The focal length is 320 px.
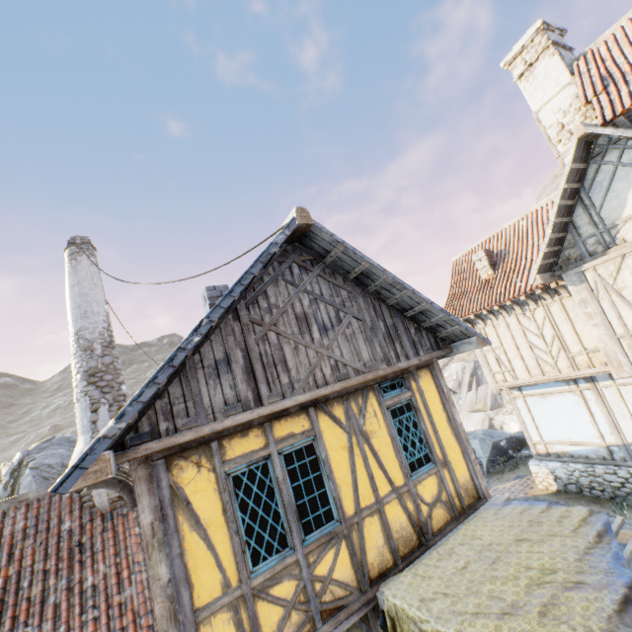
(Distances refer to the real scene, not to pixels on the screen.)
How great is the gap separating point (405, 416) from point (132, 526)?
6254 mm

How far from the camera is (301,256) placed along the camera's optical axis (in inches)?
230

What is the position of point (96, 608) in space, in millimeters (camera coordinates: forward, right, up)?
(5590, -3887, -5179)

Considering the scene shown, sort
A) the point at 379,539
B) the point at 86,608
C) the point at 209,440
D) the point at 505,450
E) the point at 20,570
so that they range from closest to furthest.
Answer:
the point at 209,440
the point at 379,539
the point at 86,608
the point at 20,570
the point at 505,450

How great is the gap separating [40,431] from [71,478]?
81.9 meters

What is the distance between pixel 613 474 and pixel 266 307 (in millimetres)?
12319

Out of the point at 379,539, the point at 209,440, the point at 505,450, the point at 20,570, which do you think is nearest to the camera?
the point at 209,440

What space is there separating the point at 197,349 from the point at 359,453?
3179 millimetres

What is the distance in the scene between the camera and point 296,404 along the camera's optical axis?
4.80m

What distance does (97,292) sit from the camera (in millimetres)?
8789

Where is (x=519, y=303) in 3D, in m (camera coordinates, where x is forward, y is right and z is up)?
(11.12, 7.18, 0.43)

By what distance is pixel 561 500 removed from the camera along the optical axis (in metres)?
10.9

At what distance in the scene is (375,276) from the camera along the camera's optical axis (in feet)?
19.5

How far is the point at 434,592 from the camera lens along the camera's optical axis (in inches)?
162

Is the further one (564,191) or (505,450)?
(505,450)

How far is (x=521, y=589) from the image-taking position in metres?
3.74

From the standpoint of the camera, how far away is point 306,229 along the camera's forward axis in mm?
5477

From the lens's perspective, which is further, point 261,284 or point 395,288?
point 395,288

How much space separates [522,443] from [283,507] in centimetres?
1624

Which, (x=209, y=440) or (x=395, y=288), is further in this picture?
(x=395, y=288)

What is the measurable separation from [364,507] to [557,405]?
991cm

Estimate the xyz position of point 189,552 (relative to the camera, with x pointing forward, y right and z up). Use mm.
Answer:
(3846, -1544, -2878)

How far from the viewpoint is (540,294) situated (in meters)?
10.3
